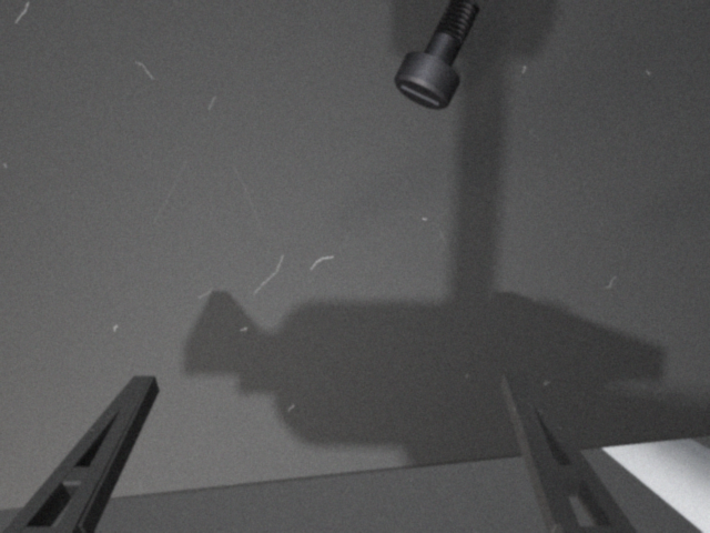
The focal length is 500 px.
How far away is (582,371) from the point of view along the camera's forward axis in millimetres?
163

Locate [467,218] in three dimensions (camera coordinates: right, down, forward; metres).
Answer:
(0.037, -0.016, 0.164)

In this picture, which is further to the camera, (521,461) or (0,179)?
(521,461)

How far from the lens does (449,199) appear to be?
0.17m

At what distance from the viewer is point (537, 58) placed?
163mm

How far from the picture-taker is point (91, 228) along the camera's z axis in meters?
0.17

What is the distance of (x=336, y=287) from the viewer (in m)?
0.17

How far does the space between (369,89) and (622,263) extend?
0.10m

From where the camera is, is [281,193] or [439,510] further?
[439,510]

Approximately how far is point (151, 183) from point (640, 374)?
174mm

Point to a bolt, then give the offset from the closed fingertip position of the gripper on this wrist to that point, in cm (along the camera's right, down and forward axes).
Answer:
[433, 67], offset (3.0, -8.7, 2.0)

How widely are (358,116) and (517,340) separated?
9.1cm

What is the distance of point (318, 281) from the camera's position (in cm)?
16.7

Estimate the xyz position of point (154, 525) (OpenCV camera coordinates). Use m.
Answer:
(-0.411, 0.532, 1.023)

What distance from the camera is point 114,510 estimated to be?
1027mm

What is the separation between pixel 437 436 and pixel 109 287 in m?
0.12

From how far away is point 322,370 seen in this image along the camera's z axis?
0.17 m
